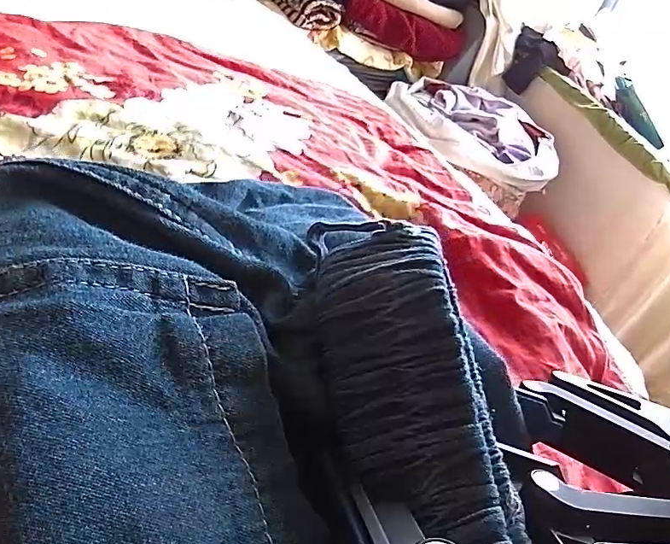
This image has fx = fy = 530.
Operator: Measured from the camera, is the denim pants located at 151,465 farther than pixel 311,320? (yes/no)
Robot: no
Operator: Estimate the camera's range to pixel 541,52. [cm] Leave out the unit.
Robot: 179
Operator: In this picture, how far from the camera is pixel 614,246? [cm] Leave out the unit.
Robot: 155
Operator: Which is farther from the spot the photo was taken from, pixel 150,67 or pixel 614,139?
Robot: pixel 614,139
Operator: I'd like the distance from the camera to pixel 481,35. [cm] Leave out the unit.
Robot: 178
